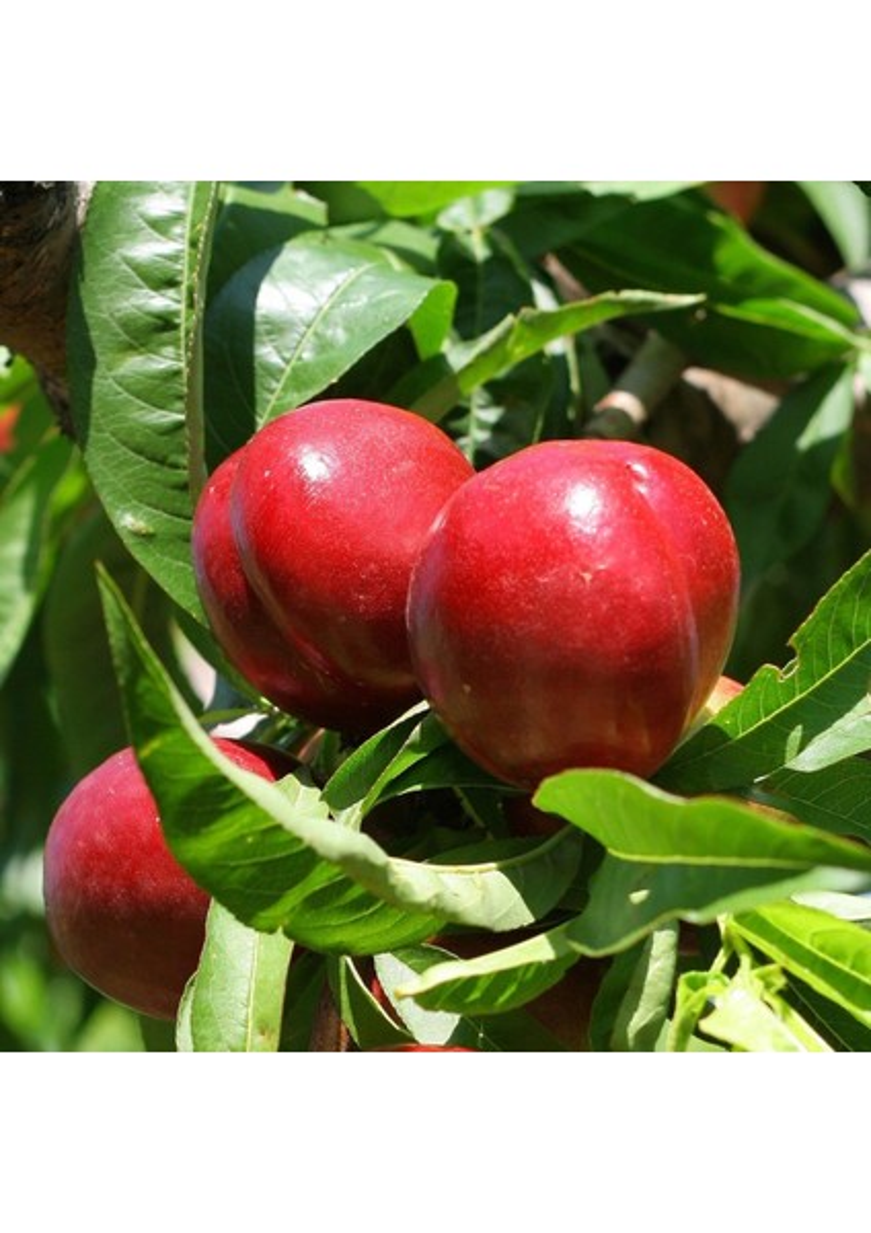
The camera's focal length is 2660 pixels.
What's the camera depth reading for the green leaf @ (x=303, y=837)?
[A] 109.0 cm [B] 47.9 cm [C] 72.3 cm
B
How wide is the nectarine with red skin @ (x=576, y=609), for grasping purposes?
[A] 4.1 cm [B] 6.3 cm
B
Give me the range from the camera to the nectarine with red skin @ (x=576, y=609).
[A] 15.1 cm [B] 34.1 cm [C] 51.2 cm [D] 22.7 cm
C
